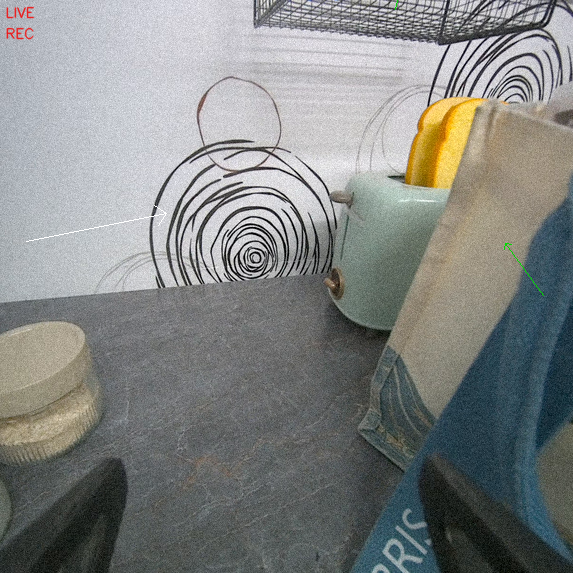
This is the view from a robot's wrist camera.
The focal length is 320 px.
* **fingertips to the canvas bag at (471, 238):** 14.8 centimetres
